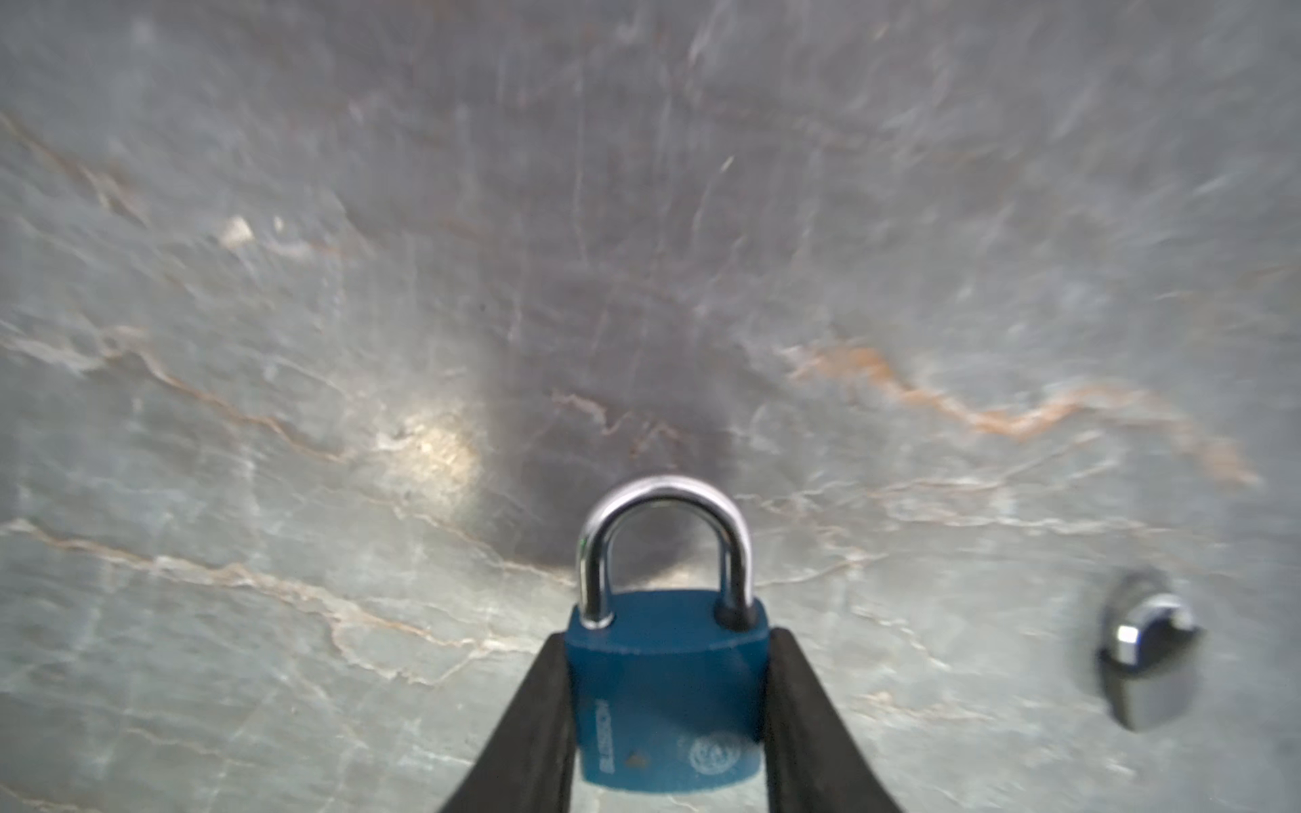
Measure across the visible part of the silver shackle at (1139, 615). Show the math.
Physical size ≈ 2.8 cm
Opposite edges: (1105, 637), (1174, 593)
Size in the image = √((1174 − 1105)² + (637 − 593)²) = 82 px
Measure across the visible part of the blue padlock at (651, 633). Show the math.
Physical size ≈ 3.7 cm
Opposite edges: (566, 633), (768, 633)
Size in the image = 768 − 566 = 202 px
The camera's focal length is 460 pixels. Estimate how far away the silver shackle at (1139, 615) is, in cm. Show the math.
Depth = focal length × physical size / size in the image = 460 × 2.8 / 82 = 15.7 cm
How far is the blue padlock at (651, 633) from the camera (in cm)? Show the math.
Depth = focal length × physical size / size in the image = 460 × 3.7 / 202 = 8.4 cm
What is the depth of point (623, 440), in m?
0.107
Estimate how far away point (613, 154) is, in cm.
9.0
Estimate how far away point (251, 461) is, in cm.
9.4
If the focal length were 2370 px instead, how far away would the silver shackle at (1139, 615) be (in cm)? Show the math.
Depth = focal length × physical size / size in the image = 2370 × 2.8 / 82 = 80.9 cm
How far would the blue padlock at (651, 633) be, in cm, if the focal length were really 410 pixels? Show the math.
Depth = focal length × physical size / size in the image = 410 × 3.7 / 202 = 7.5 cm
